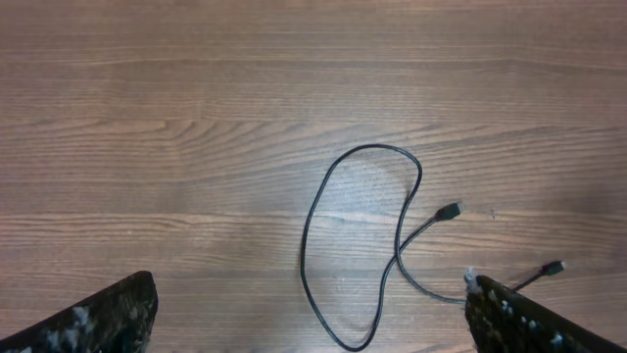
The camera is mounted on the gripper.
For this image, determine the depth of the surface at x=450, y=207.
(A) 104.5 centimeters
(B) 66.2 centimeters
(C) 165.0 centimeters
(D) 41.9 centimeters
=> (D) 41.9 centimeters
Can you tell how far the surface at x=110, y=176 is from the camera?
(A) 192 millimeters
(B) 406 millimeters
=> (B) 406 millimeters
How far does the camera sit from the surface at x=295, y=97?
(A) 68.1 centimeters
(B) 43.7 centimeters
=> (B) 43.7 centimeters
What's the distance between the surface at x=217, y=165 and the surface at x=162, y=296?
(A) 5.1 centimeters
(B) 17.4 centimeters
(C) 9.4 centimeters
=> (B) 17.4 centimeters
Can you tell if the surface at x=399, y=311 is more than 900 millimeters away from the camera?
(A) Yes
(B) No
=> (B) No
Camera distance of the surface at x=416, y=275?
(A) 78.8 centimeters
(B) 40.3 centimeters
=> (B) 40.3 centimeters
